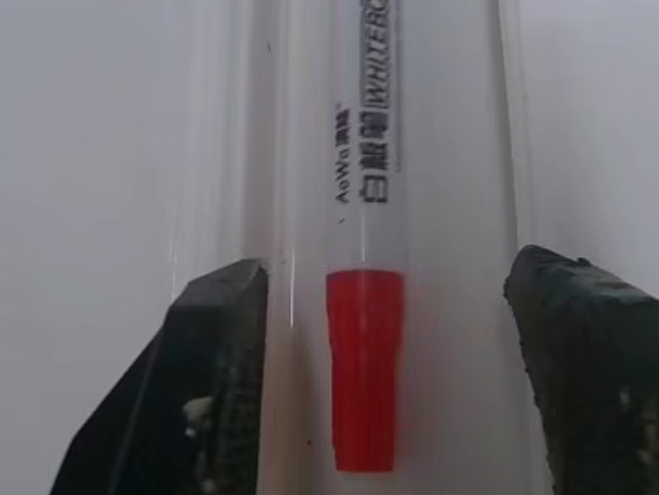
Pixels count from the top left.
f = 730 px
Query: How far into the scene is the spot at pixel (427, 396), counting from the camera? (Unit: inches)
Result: 4.5
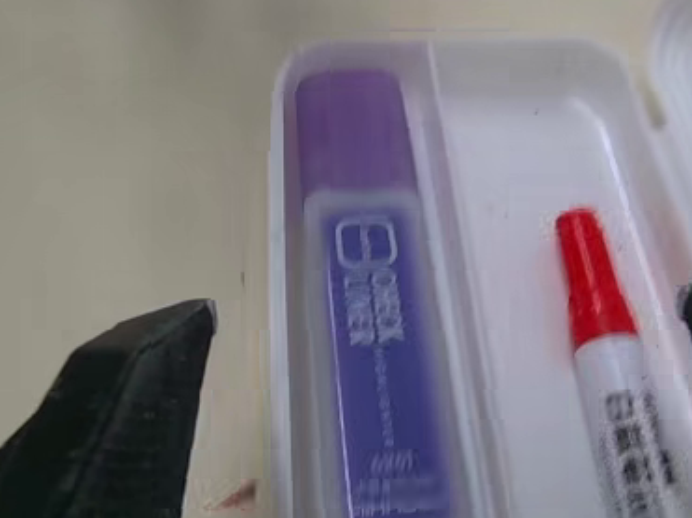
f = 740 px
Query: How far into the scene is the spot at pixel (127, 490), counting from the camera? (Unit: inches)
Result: 2.8
